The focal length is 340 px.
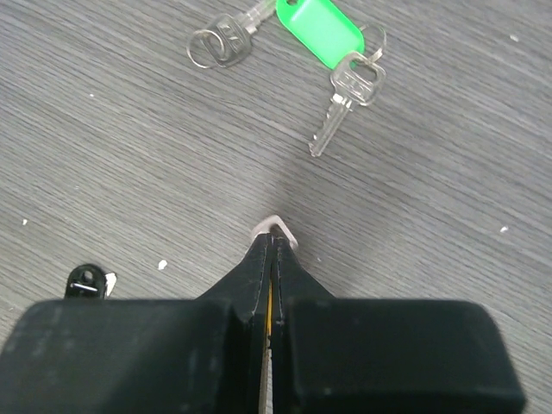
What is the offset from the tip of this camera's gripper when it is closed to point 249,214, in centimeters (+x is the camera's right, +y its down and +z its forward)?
(-1.1, -1.4, 2.2)

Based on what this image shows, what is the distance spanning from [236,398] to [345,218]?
4.74 inches

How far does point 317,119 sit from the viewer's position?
0.167 m

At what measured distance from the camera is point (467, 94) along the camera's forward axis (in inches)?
6.33

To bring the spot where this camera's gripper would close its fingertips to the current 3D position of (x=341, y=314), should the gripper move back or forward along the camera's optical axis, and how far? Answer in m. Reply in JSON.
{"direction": "back", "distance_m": 0.116}

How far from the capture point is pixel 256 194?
0.561 feet

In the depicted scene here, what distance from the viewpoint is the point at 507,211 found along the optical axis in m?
0.162

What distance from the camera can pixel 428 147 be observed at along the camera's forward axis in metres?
0.163

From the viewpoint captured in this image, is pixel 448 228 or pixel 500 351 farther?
pixel 448 228

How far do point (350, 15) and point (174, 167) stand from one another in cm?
11.5

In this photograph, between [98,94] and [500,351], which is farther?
[98,94]

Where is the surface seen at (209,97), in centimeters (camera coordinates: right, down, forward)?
(-3.4, -5.5, 17.1)

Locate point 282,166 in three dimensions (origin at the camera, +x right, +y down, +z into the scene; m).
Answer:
(0.003, -0.020, 0.169)

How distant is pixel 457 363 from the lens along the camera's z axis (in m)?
0.031

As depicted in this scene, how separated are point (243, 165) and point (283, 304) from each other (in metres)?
0.105

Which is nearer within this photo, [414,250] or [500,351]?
[500,351]

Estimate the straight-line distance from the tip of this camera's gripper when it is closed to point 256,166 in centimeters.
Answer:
4.4

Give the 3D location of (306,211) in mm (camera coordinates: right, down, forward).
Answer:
(15, 3, 169)

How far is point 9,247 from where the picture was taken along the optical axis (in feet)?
0.600

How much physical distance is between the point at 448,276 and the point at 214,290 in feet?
0.420

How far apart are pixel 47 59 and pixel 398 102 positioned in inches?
7.20

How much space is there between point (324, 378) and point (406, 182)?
0.150 metres

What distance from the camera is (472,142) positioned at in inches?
6.37

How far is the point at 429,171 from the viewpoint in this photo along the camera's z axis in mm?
164

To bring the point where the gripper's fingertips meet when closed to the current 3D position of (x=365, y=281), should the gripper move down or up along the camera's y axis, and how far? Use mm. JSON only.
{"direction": "down", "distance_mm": 20}
